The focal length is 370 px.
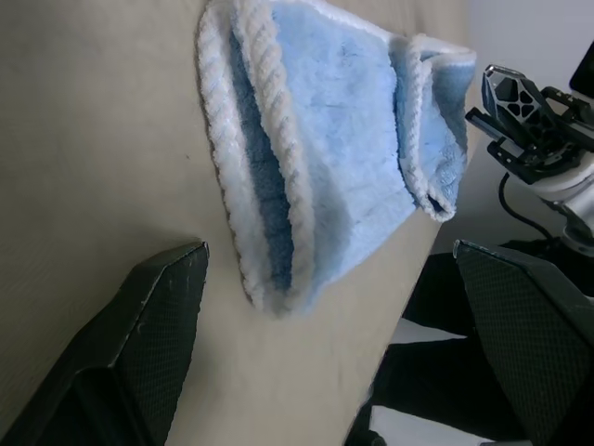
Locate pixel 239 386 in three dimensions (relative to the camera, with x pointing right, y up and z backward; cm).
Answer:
(-1.7, -4.7, -10.7)

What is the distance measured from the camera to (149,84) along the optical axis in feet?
0.29

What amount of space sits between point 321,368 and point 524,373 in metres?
0.09

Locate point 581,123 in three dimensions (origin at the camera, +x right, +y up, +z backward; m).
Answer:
(0.184, 0.066, -0.234)

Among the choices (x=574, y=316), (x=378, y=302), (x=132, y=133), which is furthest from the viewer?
(x=378, y=302)

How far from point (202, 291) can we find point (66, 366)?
4.2 cm

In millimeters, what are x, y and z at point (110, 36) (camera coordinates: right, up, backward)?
(-41, 42, -80)

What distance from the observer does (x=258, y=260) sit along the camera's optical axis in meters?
0.11

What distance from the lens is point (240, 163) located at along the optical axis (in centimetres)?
10.3

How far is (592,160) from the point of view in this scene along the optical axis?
240 mm

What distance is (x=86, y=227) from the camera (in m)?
0.07

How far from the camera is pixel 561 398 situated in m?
0.06

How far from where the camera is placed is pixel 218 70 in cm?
9.8

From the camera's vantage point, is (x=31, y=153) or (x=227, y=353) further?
(x=227, y=353)

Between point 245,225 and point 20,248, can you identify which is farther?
point 245,225

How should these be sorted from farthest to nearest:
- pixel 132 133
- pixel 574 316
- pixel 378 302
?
pixel 378 302 → pixel 132 133 → pixel 574 316

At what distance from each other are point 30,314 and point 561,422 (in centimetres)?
9.5

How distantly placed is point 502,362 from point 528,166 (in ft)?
0.72

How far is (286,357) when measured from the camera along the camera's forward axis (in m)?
0.13

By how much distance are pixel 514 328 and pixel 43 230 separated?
0.09 meters

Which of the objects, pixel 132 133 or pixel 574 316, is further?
pixel 132 133

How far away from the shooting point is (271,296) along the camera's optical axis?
113mm

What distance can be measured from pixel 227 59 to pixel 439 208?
0.19 metres
